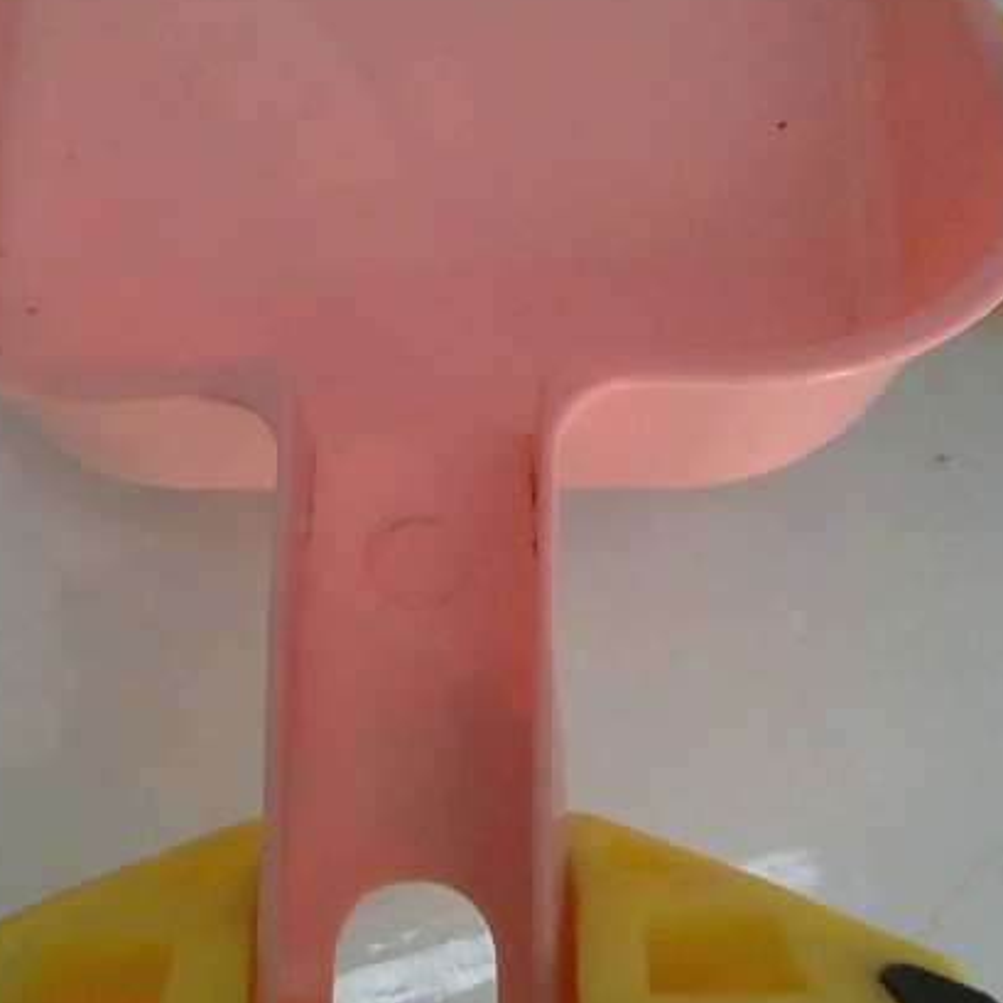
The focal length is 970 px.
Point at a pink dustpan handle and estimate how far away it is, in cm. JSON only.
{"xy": [413, 732], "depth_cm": 7.8}
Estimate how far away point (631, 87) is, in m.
0.148
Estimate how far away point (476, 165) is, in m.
0.146
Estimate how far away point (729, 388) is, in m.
0.091
